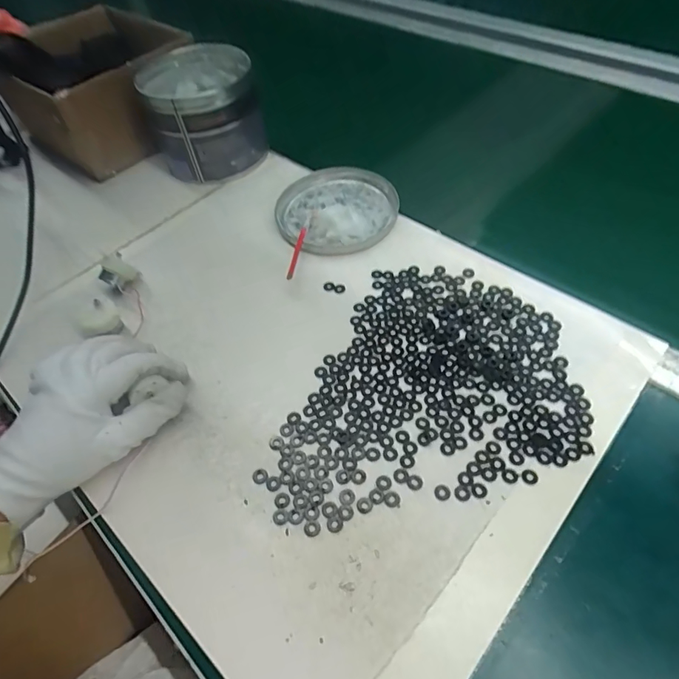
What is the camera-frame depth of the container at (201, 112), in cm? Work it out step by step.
Edges: (181, 46), (235, 175)
Real size parallel to the image plane ≈ 17.0 cm
Apparent size = √((235 - 181)² + (175 - 46)²) = 140 px
Focal length ≈ 460 px
Depth = focal length · real size / apparent size = 460 · 17.0 / 140 = 55.9 cm
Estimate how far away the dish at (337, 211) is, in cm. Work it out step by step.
Edges: (274, 211), (399, 211)
Real size parallel to the image plane ≈ 13.6 cm
Apparent size = 399 - 274 = 125 px
Depth = focal length · real size / apparent size = 460 · 13.6 / 125 = 50.0 cm
